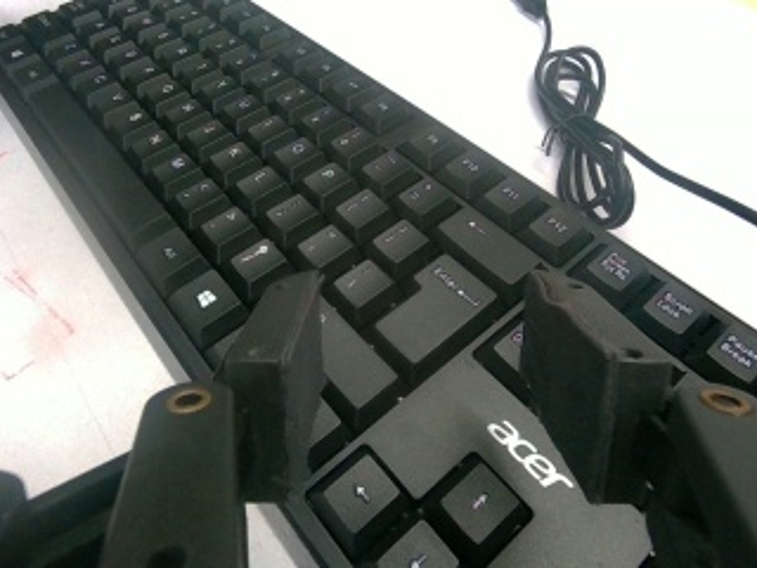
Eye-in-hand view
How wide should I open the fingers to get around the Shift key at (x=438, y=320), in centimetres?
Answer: 2.0cm
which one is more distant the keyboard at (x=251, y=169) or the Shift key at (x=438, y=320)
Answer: the keyboard
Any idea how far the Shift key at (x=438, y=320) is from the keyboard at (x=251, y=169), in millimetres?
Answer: 92mm
